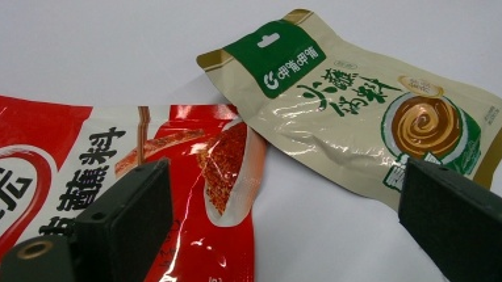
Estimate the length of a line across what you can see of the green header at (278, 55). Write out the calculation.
Physical span ≈ 4.7 cm
Edges: (258, 30), (297, 80)
Span in pixels = √((297 − 258)² + (80 − 30)²) = 63 px
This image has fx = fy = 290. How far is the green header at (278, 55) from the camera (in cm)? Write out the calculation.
Distance = focal length × physical span / span in pixels = 290 × 4.7 / 63 = 21.6 cm
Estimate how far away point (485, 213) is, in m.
0.064
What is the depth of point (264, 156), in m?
0.168
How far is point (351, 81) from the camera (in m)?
0.194
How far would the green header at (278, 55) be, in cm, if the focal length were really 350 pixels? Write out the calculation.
Distance = focal length × physical span / span in pixels = 350 × 4.7 / 63 = 26.1 cm
